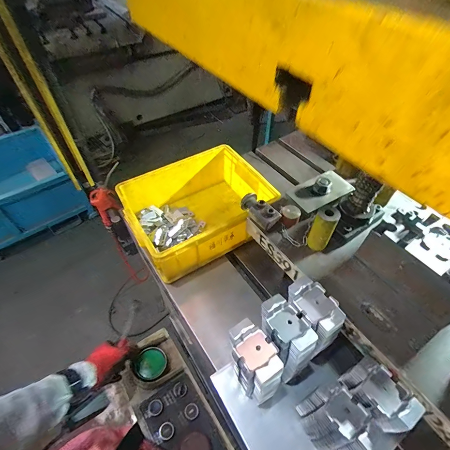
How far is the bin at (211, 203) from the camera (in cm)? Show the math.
Endpoints: (135, 242), (261, 174)
Real span ≈ 37.6 cm
Apparent span = √((261 - 135)² + (242 - 174)²) = 143 px
Focal length ≈ 280 px
Depth = focal length · real span / apparent span = 280 · 37.6 / 143 = 73.6 cm
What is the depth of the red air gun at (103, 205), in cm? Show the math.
Endpoints: (90, 192), (111, 227)
Real span ≈ 11.8 cm
Apparent span = √((111 - 90)² + (227 - 192)²) = 41 px
Depth = focal length · real span / apparent span = 280 · 11.8 / 41 = 80.6 cm
